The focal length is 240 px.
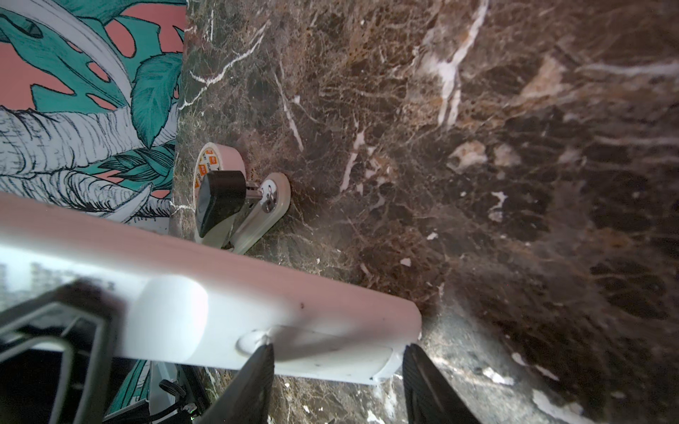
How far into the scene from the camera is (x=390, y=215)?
140 millimetres

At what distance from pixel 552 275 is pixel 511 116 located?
6.3 cm

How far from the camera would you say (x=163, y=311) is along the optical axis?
7.8 centimetres

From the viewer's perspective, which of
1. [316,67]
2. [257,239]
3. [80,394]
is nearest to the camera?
[80,394]

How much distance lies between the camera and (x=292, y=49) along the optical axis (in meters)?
0.203

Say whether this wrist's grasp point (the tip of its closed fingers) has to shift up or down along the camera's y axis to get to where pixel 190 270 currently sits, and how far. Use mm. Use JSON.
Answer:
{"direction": "up", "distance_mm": 35}

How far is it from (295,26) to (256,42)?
0.066m

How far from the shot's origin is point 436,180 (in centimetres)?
12.2

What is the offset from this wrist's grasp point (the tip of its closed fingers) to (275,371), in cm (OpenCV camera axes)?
(-2.5, 0.9, 0.6)

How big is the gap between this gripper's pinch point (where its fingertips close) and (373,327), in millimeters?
20

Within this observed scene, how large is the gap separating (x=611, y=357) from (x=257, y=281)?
126 millimetres

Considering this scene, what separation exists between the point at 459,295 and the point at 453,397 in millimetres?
57

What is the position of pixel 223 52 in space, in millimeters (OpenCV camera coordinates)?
(-142, -197, 298)

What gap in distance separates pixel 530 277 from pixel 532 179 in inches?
1.47

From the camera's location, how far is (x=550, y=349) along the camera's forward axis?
93 millimetres

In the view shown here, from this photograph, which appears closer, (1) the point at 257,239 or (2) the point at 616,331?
(2) the point at 616,331

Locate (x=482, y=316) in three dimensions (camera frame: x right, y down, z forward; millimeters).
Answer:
(66, 41, 108)

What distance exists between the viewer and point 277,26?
0.219 metres

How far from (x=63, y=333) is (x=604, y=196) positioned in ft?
0.580

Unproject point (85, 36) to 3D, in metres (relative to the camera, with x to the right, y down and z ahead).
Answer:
(-0.387, -0.265, 0.367)

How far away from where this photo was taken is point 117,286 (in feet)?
0.231

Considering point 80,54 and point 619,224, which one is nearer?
point 619,224

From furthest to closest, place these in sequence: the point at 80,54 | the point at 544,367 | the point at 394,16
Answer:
1. the point at 80,54
2. the point at 394,16
3. the point at 544,367

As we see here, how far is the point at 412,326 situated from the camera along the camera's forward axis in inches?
4.40

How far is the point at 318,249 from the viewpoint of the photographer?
18.0 cm

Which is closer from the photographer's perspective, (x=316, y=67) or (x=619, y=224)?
(x=619, y=224)

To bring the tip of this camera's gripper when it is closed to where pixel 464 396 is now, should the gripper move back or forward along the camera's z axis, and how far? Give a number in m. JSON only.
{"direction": "forward", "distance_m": 0.019}
